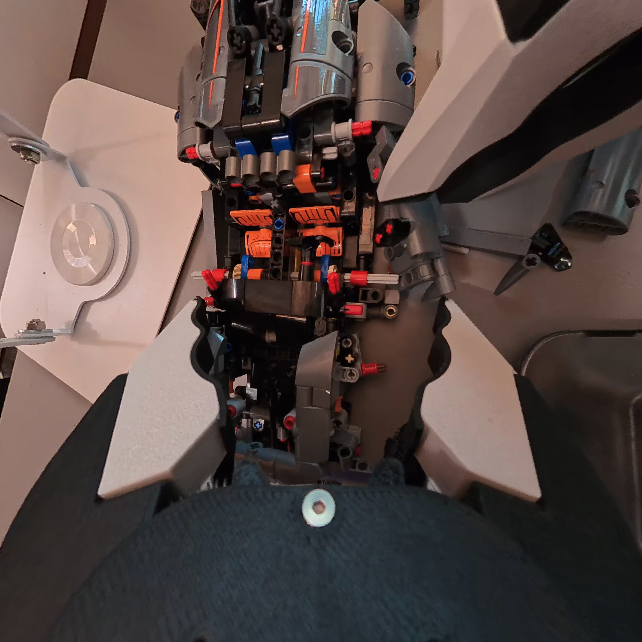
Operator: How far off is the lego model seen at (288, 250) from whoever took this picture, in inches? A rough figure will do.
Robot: approx. 5 in
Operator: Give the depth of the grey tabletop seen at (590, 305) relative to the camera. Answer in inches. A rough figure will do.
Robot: approx. 5 in
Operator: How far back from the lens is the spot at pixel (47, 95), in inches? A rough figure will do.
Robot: approx. 9 in
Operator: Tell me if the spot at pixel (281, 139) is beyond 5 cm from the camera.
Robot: yes
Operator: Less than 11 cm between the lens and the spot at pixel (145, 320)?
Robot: no
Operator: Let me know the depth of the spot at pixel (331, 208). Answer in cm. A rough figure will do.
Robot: approx. 13 cm
